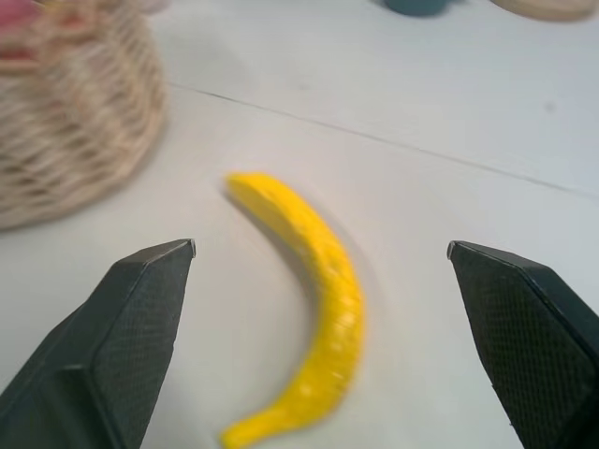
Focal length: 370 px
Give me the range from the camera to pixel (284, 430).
16.1 cm from the camera.
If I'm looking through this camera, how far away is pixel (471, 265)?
That's 9.1 cm.
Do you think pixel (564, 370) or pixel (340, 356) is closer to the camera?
Pixel (564, 370) is nearer the lens.
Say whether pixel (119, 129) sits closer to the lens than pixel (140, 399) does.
Nope.
